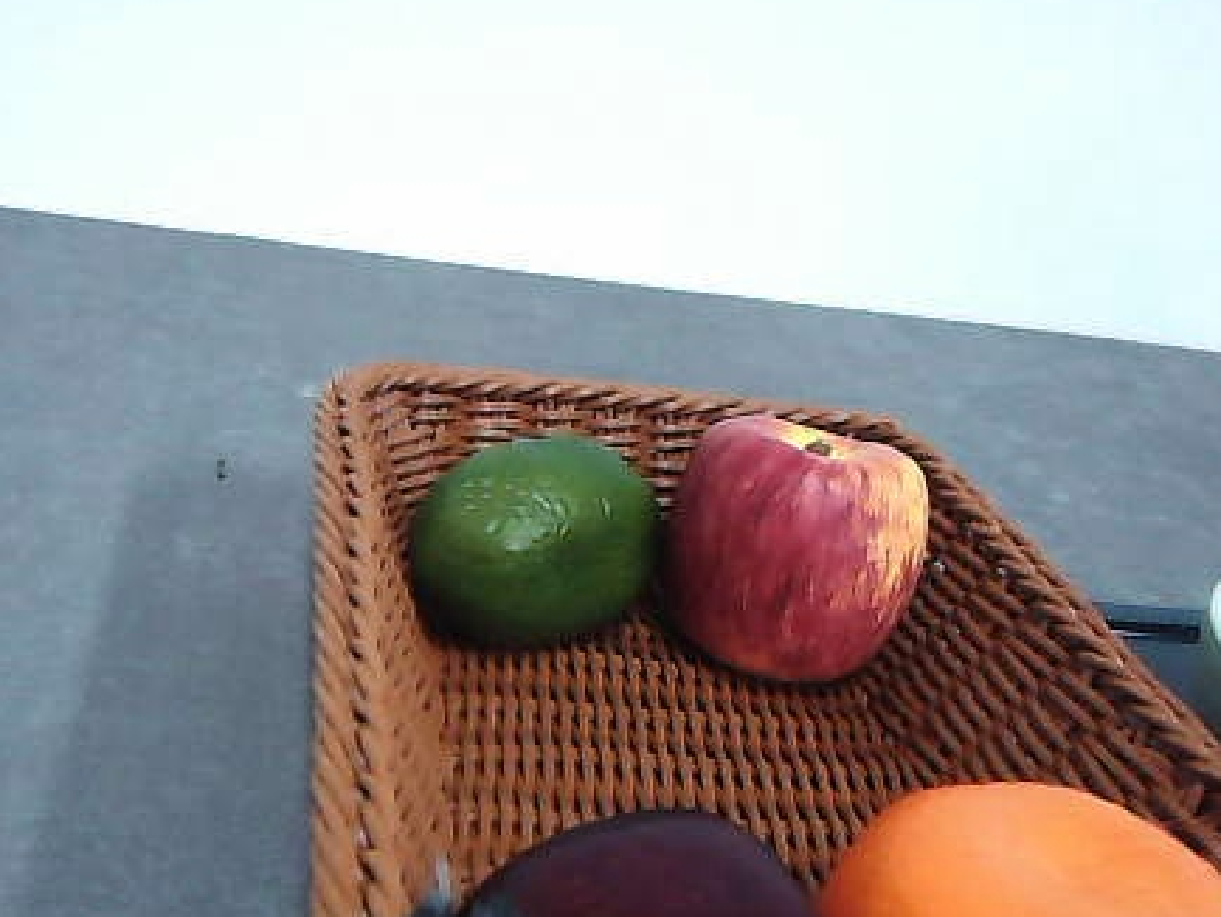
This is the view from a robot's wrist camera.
Would you say the red apple is narrower than 11cm? (Y/N)
Y.
Which horizontal direction in the frame leads the basket near (361, 662) to the red apple?
Right.
